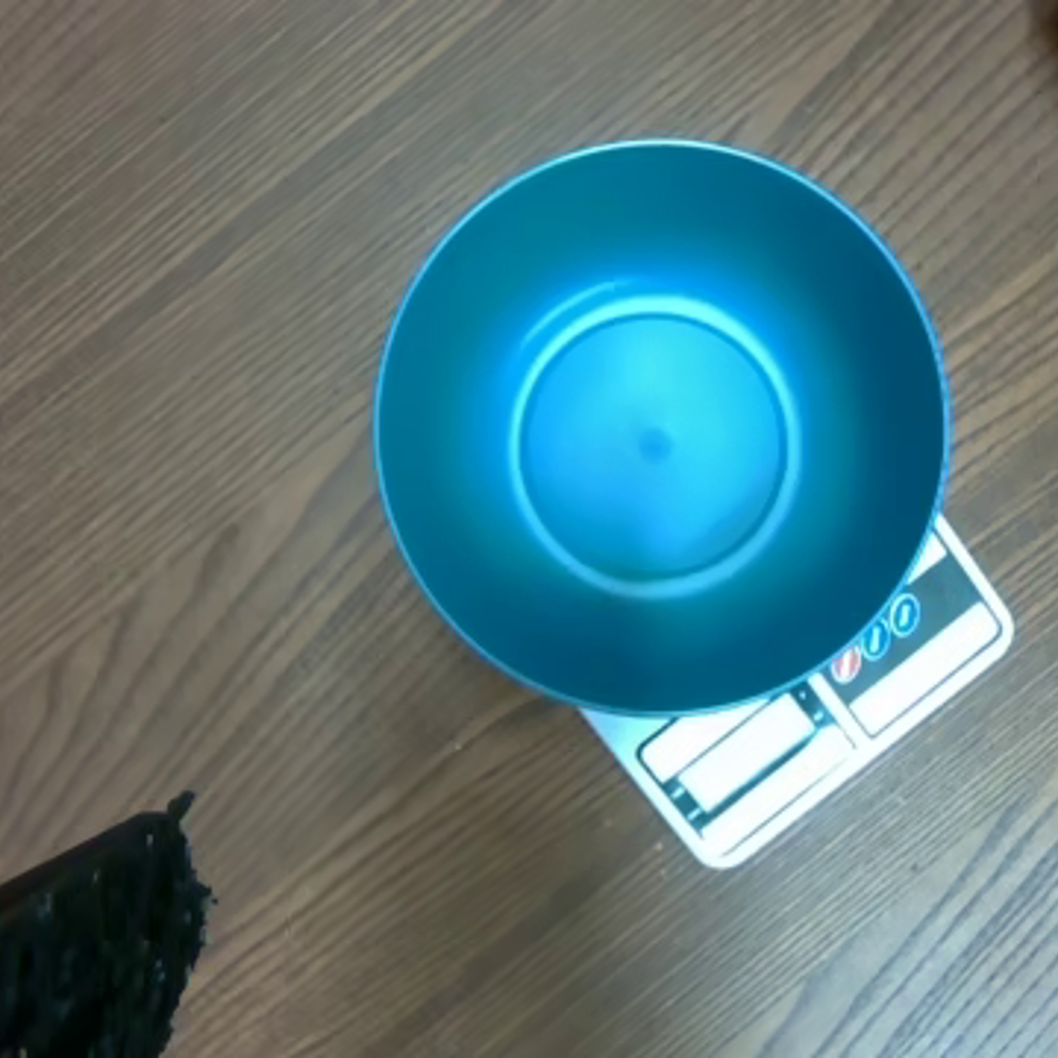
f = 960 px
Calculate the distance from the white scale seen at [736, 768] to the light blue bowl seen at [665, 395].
5.6 inches
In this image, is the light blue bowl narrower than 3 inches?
no
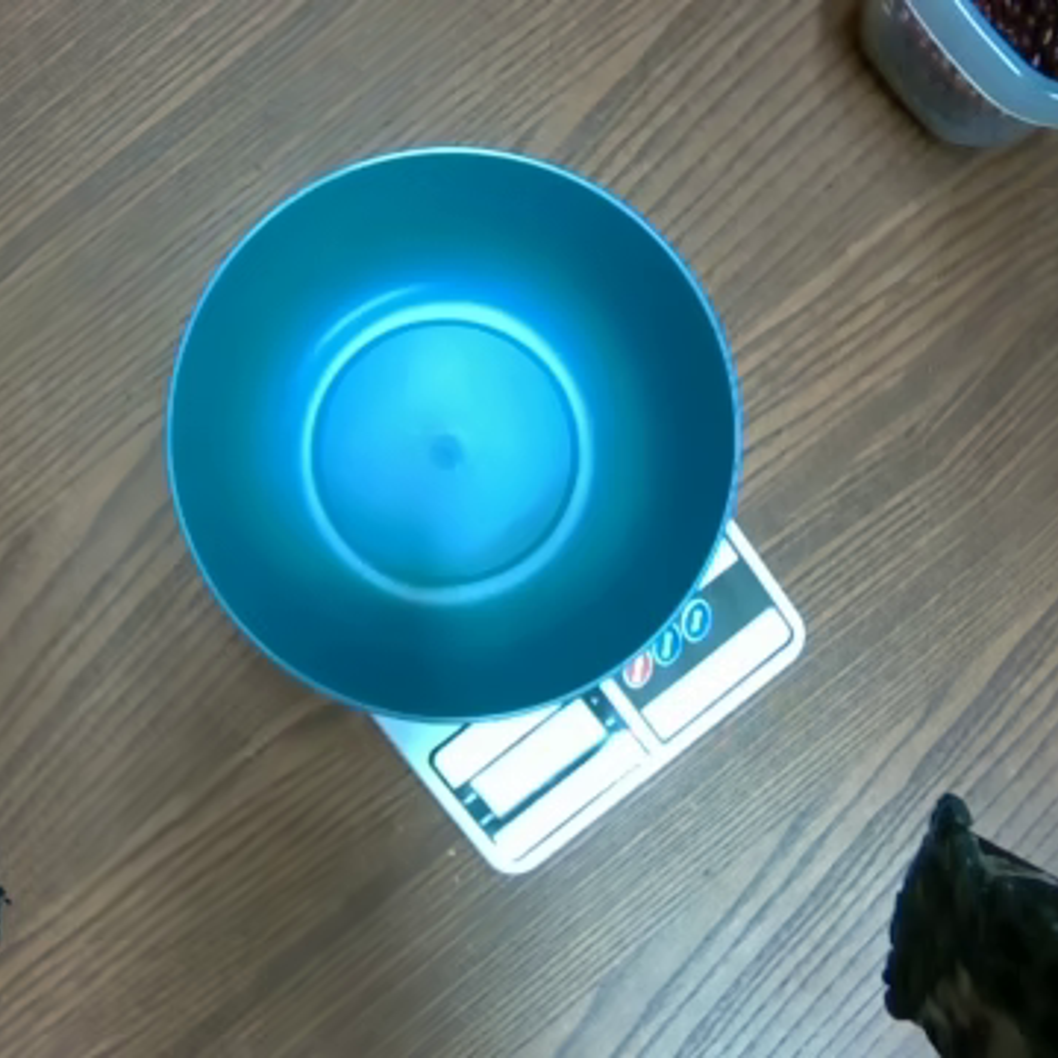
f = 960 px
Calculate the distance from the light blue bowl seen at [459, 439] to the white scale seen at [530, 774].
5.1 inches
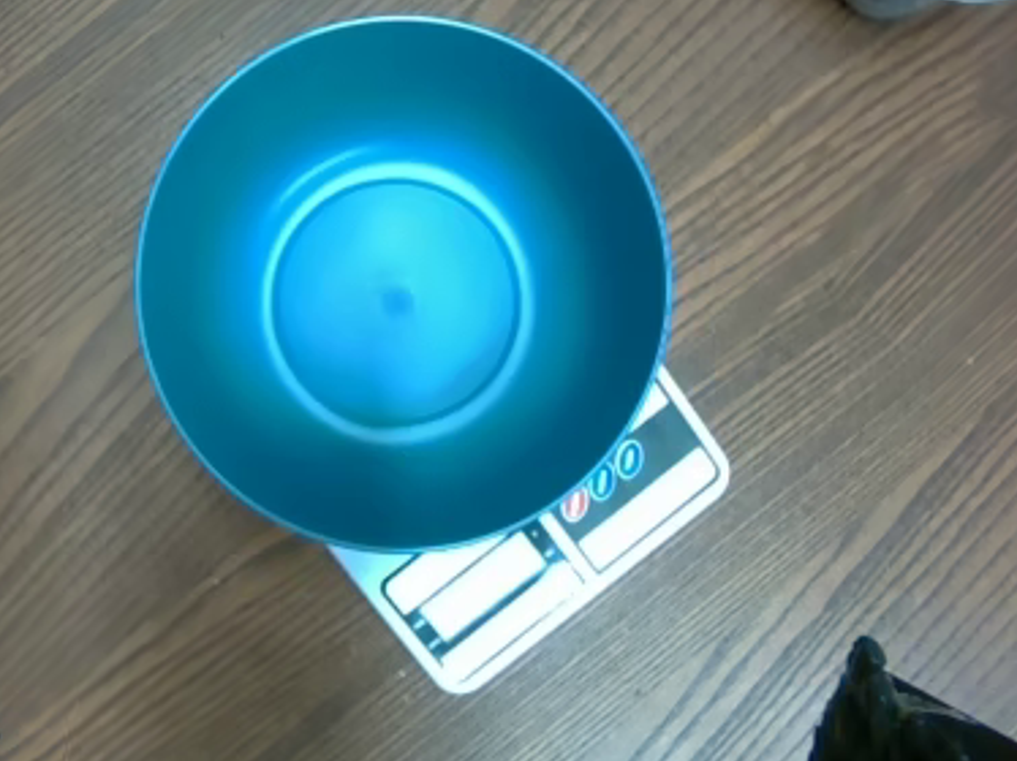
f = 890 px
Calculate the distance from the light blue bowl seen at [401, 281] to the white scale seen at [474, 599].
5.2 inches
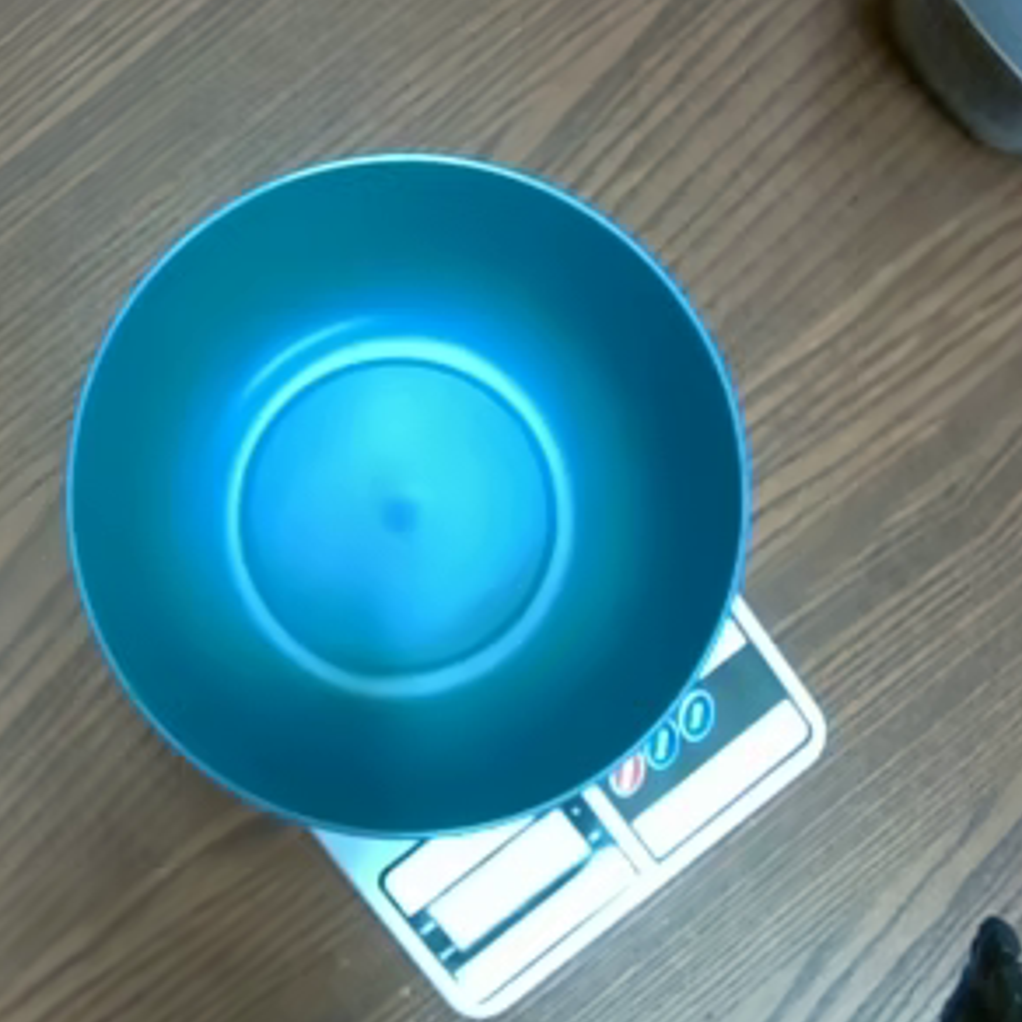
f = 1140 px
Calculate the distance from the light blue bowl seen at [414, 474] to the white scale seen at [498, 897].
5.4 inches
